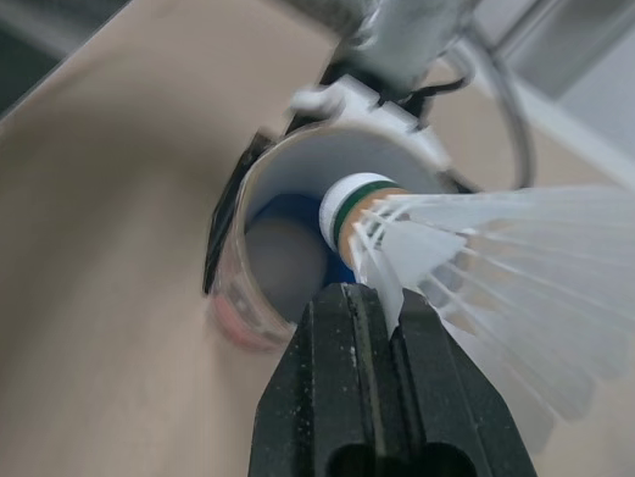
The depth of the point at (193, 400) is 21.5 cm.
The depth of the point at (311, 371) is 6.5 cm.
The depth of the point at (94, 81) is 29.6 cm.
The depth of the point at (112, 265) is 23.2 cm.
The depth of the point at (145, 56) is 33.1 cm.
